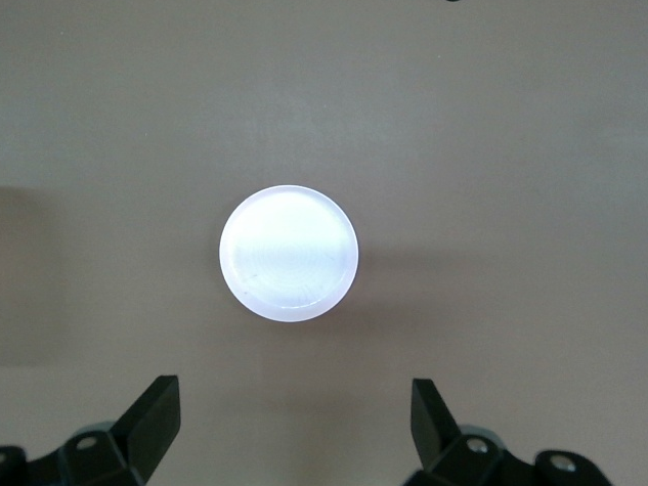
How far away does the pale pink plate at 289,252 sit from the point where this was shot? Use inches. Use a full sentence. The camera depth at the pale pink plate at 289,252 is 21.3 in.
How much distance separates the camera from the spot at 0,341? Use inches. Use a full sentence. From the lens, the spot at 0,341 is about 22.3 in away.
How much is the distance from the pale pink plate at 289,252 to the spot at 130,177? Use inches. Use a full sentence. The pale pink plate at 289,252 and the spot at 130,177 sit about 9.3 in from each other.
